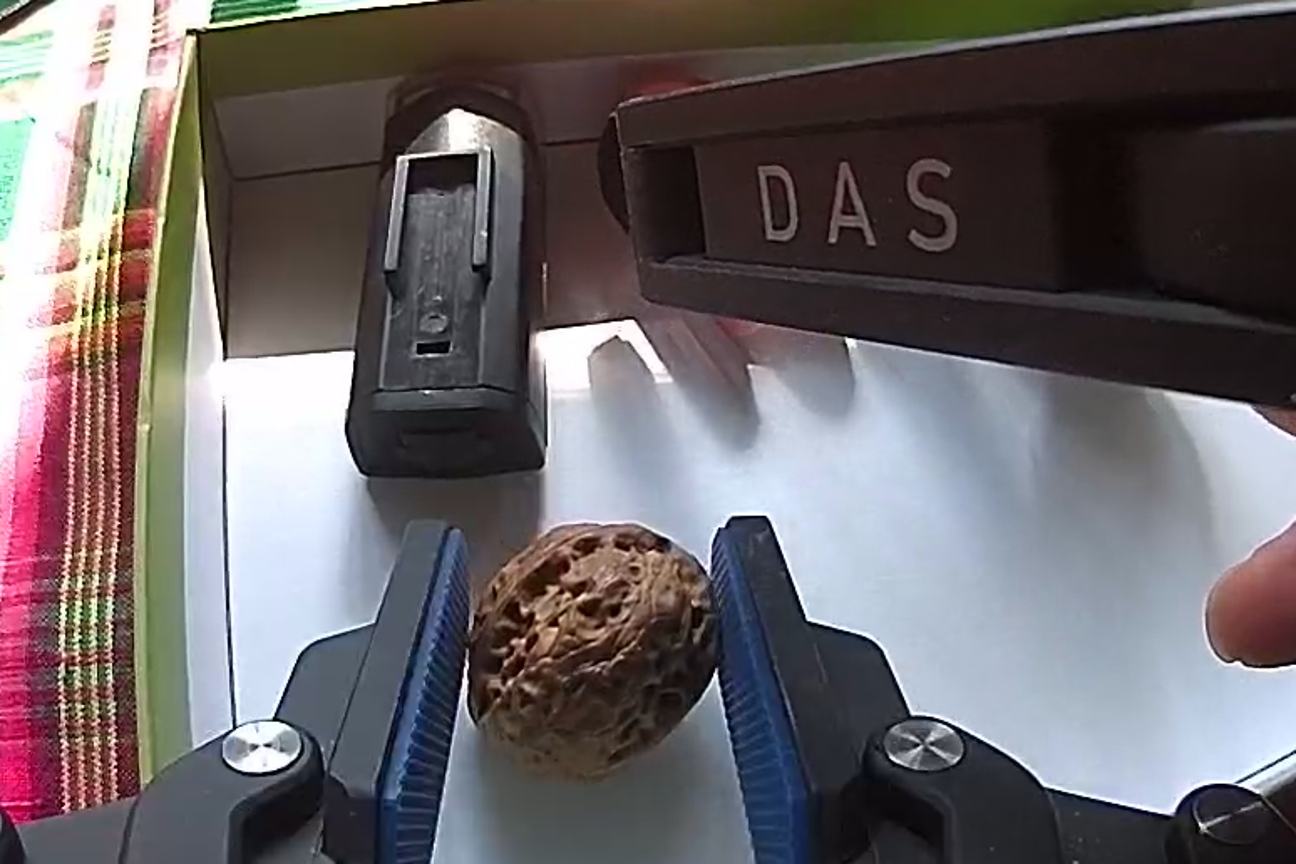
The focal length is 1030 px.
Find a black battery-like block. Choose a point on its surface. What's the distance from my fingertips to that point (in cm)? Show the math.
Where the fingertips would meet: at (581, 556), depth ~ 13.1 cm
Black battery-like block: at (449, 392), depth ~ 13.4 cm
Ahead = object depth - fingertip depth = 13.4 - 13.1 = 0.3 cm
Right of the fingertips ~ -1.7 cm
Down from the fingertips ~ -2.1 cm
Total distance = sqrt(ahead**2 + right**2 + down**2) = sqrt(0.3**2 + (-1.7)**2 + (-2.1)**2) = 2.7 cm
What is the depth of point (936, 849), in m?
0.068
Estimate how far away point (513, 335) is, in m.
0.142
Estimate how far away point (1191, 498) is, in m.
0.151
